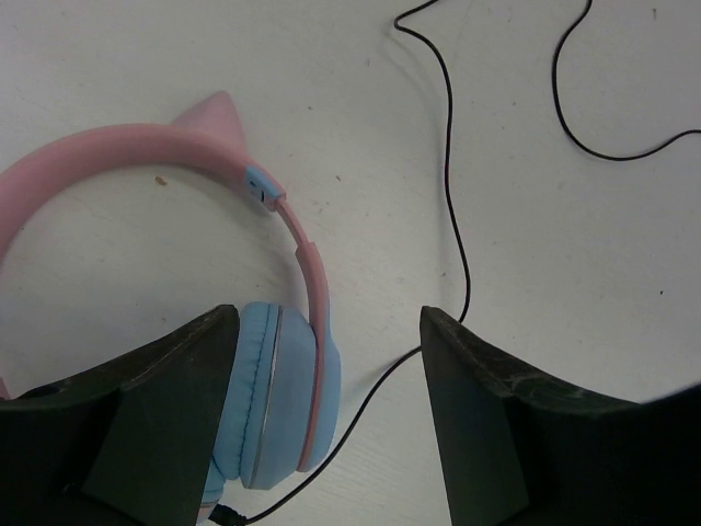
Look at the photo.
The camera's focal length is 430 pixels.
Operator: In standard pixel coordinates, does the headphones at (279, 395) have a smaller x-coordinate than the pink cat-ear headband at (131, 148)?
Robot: no
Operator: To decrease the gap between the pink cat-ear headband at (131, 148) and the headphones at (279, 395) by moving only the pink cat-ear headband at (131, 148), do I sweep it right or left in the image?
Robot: right
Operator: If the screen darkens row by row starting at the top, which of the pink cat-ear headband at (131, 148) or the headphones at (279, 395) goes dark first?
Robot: the pink cat-ear headband
